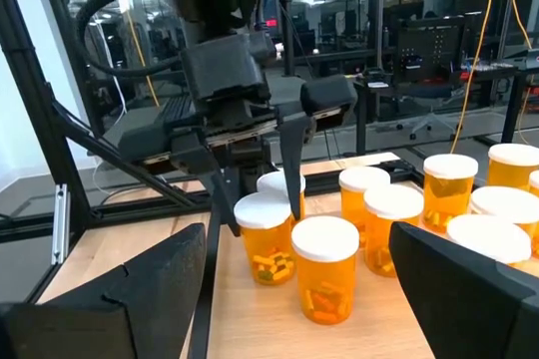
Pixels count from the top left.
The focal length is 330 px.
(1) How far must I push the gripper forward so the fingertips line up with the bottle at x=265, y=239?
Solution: 127 mm
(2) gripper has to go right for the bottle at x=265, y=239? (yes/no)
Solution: No
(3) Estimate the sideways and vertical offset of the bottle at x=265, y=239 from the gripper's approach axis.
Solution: Left by 16 mm, then down by 78 mm
